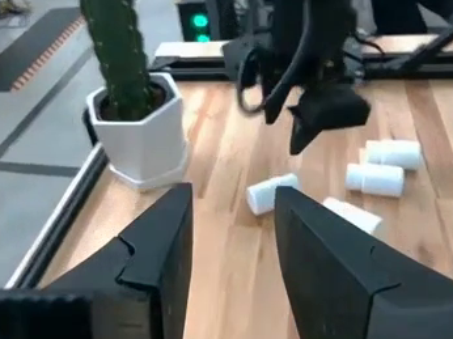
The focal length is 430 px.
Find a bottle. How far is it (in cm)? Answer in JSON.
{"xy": [373, 178], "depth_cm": 56.8}
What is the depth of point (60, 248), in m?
0.593
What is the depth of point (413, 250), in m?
0.508
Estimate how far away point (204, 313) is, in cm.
48.5
